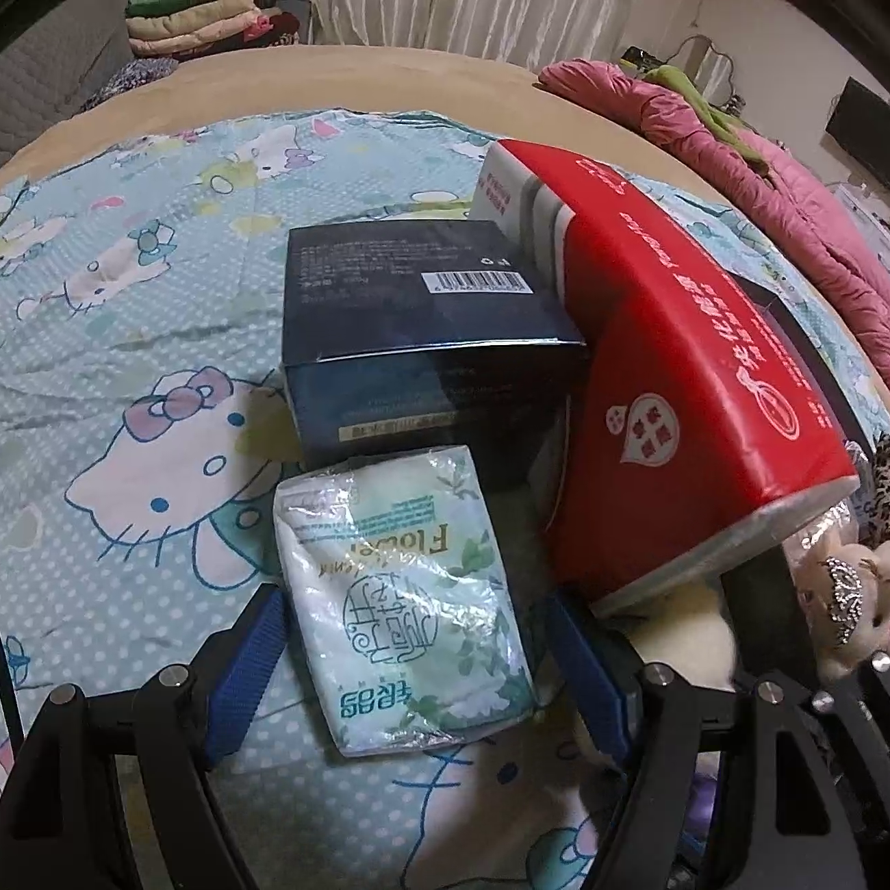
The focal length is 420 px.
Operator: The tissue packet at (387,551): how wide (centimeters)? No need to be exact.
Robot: 5 cm
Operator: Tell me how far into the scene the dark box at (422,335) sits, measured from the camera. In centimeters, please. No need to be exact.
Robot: 9 cm
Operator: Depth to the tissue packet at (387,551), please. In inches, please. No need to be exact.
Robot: 4 in
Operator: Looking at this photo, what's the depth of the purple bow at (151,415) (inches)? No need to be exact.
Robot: 6 in
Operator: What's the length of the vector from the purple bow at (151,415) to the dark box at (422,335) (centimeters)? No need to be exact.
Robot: 12 cm
